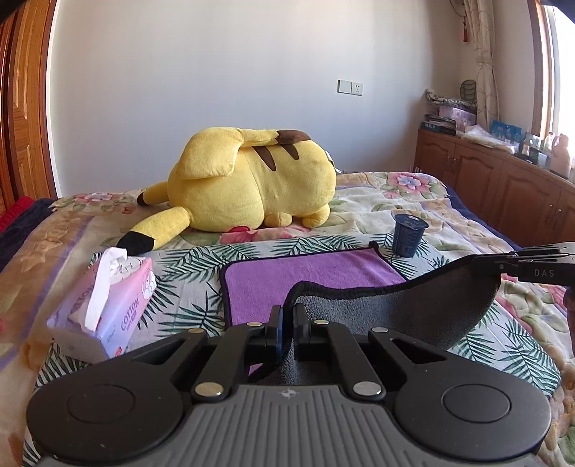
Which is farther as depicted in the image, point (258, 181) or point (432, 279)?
point (258, 181)

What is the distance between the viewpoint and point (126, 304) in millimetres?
257

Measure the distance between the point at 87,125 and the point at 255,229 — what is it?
1.422 meters

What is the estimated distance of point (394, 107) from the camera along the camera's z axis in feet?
4.996

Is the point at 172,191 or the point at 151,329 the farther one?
the point at 172,191

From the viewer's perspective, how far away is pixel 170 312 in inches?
12.38

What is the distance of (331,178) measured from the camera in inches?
23.38

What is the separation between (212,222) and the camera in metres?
0.522

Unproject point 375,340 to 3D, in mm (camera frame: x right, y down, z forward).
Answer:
(30, 32, 87)

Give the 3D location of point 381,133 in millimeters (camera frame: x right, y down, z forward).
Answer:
(610, -776, 1602)

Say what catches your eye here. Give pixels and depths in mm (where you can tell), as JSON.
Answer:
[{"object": "yellow plush toy", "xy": [248, 183], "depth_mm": 537}, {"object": "pink tissue box", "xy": [107, 305], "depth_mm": 235}, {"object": "purple towel", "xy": [305, 276]}, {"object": "dark blue cup", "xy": [408, 236], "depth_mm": 454}]

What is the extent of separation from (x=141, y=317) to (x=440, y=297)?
1.108 feet

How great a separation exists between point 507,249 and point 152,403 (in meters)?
0.824

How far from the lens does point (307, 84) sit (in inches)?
53.41

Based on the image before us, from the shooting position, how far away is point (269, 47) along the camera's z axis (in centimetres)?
119.3

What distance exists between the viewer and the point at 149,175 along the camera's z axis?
140.1cm

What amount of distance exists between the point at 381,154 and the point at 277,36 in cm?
102.9

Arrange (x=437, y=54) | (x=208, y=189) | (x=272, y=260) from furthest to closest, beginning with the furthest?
(x=437, y=54) > (x=208, y=189) > (x=272, y=260)
